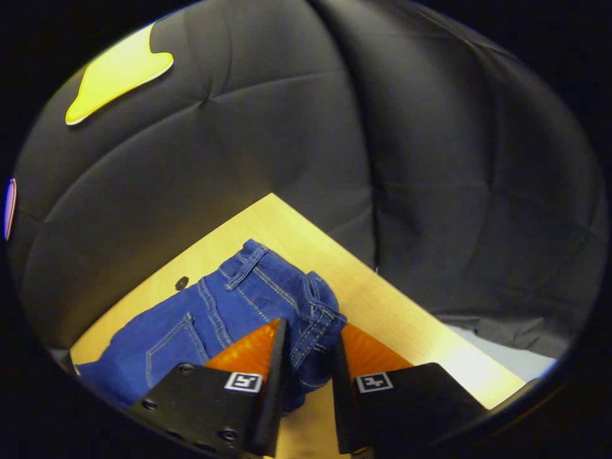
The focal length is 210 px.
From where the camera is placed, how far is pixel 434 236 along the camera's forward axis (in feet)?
1.66

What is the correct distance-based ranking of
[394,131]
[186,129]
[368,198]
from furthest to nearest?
[368,198], [394,131], [186,129]

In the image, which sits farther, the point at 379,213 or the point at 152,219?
the point at 379,213

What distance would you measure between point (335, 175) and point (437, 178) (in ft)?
0.84

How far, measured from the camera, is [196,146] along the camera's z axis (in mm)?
238

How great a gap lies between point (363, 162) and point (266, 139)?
27.3cm

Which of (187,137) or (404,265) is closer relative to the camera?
(187,137)

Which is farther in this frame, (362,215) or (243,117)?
(362,215)

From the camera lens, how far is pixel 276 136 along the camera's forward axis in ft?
1.03

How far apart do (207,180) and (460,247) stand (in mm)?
648

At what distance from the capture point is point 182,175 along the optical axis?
0.25 metres

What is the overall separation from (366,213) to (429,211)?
181 millimetres

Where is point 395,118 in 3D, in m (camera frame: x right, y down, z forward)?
(0.202, -0.286, 0.366)

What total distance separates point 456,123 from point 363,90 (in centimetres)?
22.3

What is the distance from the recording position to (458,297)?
1.826 feet

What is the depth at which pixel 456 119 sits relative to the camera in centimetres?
28.3

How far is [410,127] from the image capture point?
14.26 inches

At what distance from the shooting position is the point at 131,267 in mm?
247

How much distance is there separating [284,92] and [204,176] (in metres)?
0.21

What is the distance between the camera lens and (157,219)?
9.89 inches

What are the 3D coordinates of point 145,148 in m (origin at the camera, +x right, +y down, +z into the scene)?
(-0.214, -0.125, 0.188)

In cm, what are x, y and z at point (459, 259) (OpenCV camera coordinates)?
(47.4, 10.2, 49.1)

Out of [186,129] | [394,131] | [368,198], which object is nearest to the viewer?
[186,129]
